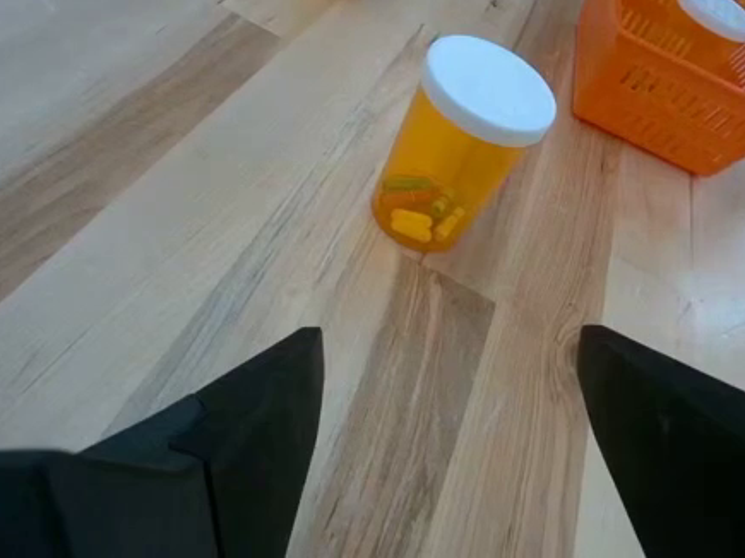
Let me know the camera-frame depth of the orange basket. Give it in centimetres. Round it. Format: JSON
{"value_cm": 28}

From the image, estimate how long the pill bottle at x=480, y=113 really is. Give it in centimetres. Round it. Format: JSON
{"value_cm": 8}

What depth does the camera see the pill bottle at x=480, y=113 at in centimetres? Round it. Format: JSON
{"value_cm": 16}

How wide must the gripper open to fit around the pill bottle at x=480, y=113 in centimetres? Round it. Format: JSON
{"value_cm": 4}

